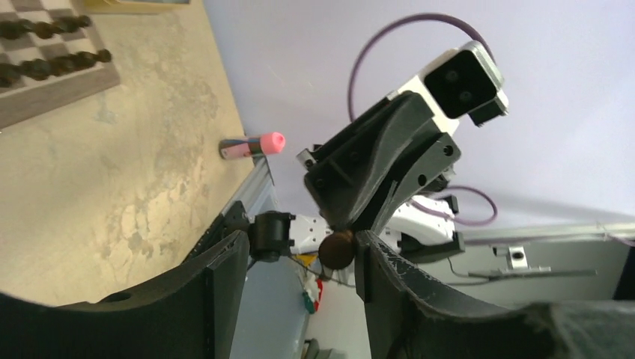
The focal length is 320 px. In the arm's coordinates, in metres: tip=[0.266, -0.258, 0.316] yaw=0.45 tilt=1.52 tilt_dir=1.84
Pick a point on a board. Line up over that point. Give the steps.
Board: pixel (31, 97)
Spot straight below the gripper: (305, 236)
Error right in the image ≈ -0.004 m
Error up in the image ≈ 0.169 m
Image right, in the arm's axes = (cos(yaw), sin(yaw)) = (cos(0.45), sin(0.45)) = (0.900, 0.435)
Image up, in the arm's axes = (-sin(yaw), cos(yaw)) = (-0.435, 0.900)
Move = error right × image right + error up × image up = -0.004 × (0.900, 0.435) + 0.169 × (-0.435, 0.900) = (-0.077, 0.150) m
Target = tip + move = (0.266, -0.258) + (-0.077, 0.150) = (0.189, -0.108) m
Distance to move = √((-0.077)² + 0.150²) = 0.169 m
Lined up before moving (within 0.02 m)? 0.169 ≥ 0.02, so no
